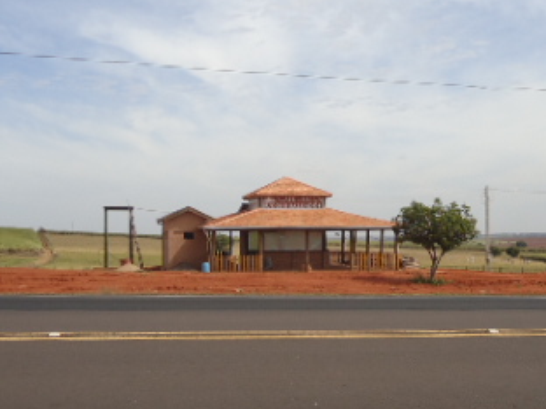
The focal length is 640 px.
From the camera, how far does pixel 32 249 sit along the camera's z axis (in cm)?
5671

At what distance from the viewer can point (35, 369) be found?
7.23 metres

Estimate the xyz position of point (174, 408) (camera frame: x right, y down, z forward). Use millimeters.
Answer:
(-864, 1805, 5694)

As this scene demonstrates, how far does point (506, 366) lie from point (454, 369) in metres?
0.70

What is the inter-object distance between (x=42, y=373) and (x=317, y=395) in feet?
10.0

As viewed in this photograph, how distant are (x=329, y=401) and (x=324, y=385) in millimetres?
587

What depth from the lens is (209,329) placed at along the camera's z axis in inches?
412

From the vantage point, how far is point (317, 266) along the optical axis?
33.2 meters

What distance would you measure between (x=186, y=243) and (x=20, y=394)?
29494mm

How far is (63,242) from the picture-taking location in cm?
7360

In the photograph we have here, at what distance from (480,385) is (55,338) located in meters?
6.01

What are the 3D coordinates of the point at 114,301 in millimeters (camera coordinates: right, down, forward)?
(-3880, 2416, 16052)

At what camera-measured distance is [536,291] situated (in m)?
21.8

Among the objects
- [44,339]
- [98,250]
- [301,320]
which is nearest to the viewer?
[44,339]

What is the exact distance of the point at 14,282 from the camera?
22.7 meters

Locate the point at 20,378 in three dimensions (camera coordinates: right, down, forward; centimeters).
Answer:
(-261, 182, 679)

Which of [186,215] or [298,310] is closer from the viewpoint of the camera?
[298,310]

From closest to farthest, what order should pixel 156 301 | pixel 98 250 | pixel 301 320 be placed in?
pixel 301 320 → pixel 156 301 → pixel 98 250

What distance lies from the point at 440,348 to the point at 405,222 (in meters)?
17.6

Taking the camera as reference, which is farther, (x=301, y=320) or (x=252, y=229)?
(x=252, y=229)

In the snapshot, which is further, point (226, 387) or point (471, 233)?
point (471, 233)

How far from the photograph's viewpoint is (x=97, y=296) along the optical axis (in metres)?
17.9

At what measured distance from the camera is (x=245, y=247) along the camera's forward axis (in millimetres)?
33155
